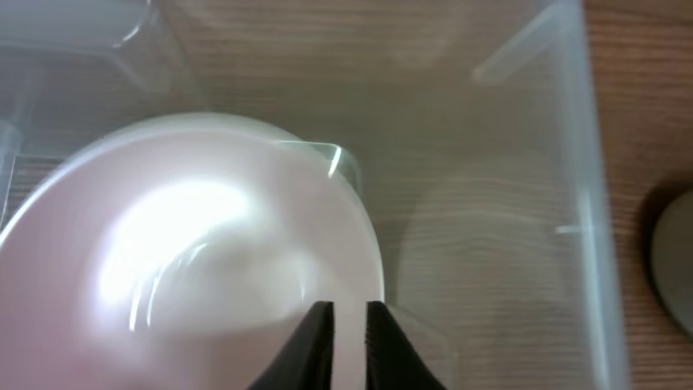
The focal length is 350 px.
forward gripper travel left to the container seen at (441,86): 6 in
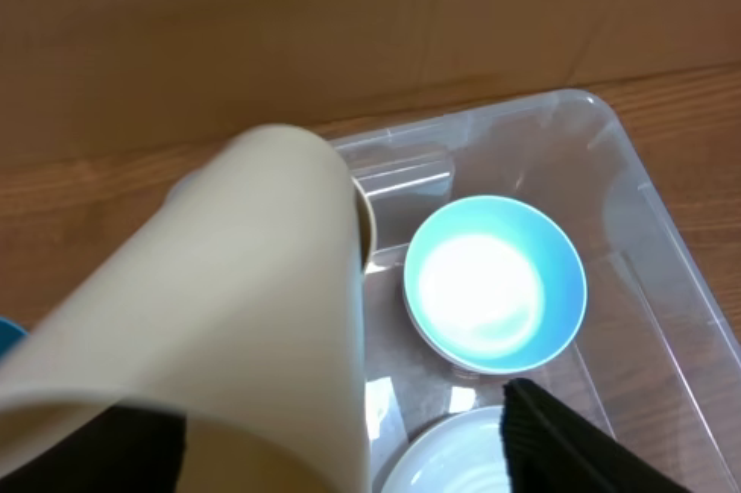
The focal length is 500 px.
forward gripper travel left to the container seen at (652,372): 7 in
